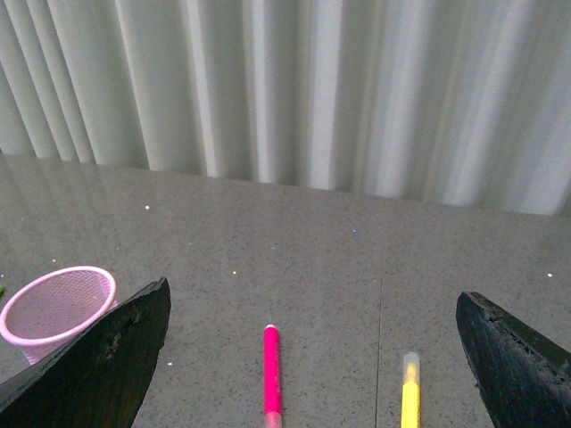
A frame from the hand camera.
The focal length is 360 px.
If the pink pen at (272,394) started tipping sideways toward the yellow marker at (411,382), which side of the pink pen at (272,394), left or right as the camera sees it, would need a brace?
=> Right.
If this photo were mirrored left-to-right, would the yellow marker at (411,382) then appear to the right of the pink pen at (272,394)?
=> No.
